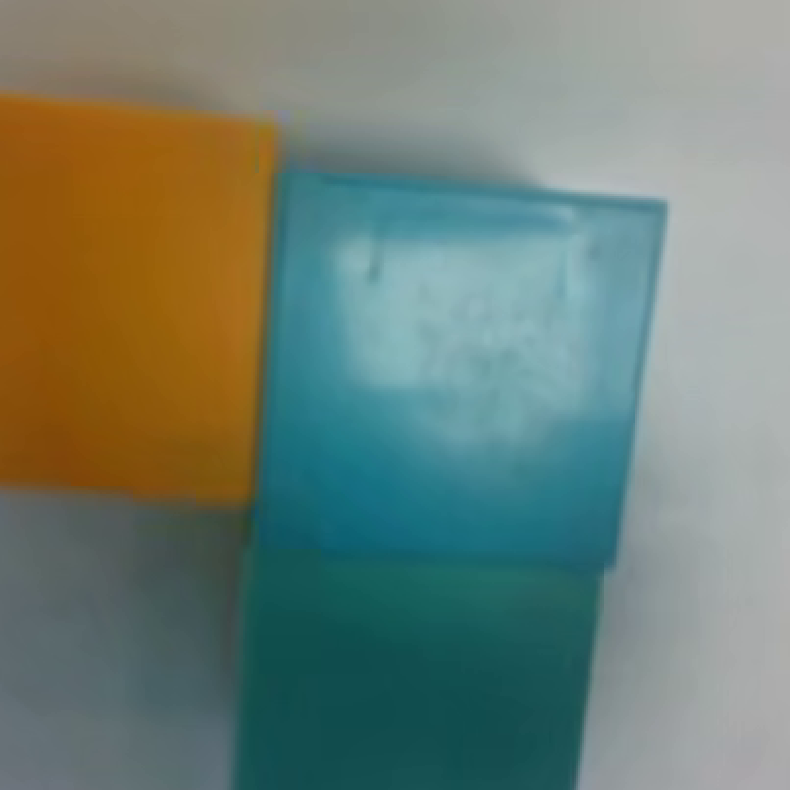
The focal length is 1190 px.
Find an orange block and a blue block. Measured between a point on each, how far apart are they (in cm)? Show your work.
Orange block: at (67, 295), depth ≈ 11.8 cm
Blue block: at (459, 373), depth ≈ 12.3 cm
Gap in the image plane ≈ 4.0 cm
Depth gap = 12.3 - 11.8 = 0.5 cm
Distance = √(gap in the image plane² + depth gap²) = √(4.0² + 0.5²) = 4.0 cm
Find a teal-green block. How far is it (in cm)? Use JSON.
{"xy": [408, 704], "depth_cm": 13.2}
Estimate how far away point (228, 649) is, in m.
0.189
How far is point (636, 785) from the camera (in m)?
0.197
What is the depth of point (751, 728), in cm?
19.6
